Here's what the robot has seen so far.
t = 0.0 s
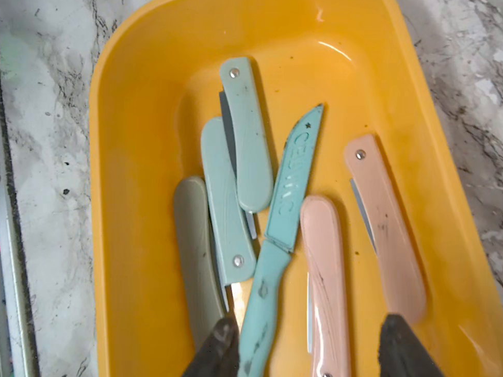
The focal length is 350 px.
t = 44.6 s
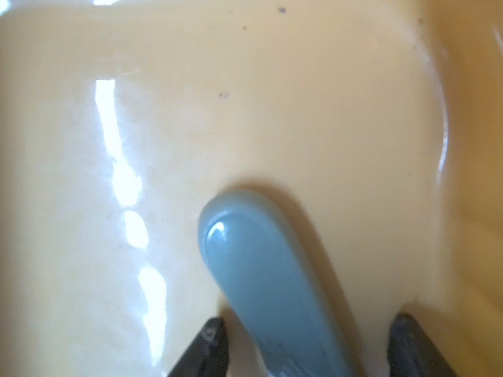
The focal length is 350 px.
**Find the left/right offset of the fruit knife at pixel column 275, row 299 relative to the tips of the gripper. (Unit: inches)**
left 0.3

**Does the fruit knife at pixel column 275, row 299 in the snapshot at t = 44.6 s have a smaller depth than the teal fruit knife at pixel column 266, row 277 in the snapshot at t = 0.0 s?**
Yes.

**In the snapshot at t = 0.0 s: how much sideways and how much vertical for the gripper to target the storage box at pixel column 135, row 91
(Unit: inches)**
left 4.0, up 0.8

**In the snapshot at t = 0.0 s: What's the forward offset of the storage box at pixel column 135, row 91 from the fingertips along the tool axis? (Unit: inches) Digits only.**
5.3

